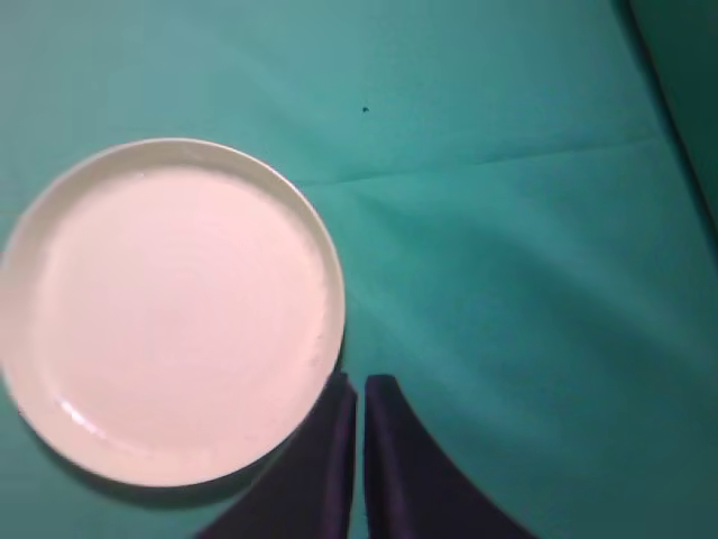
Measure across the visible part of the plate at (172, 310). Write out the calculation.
True size ≈ 19.0 cm
Edges: (172, 139), (172, 486)
Size in the image = 486 − 139 = 347 px
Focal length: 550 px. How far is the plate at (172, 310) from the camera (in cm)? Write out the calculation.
Depth = focal length × true size / size in the image = 550 × 19.0 / 347 = 30.1 cm
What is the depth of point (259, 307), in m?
0.32
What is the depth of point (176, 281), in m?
0.32
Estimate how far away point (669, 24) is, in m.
0.33
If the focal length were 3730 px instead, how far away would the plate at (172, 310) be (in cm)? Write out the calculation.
Depth = focal length × true size / size in the image = 3730 × 19.0 / 347 = 204.2 cm
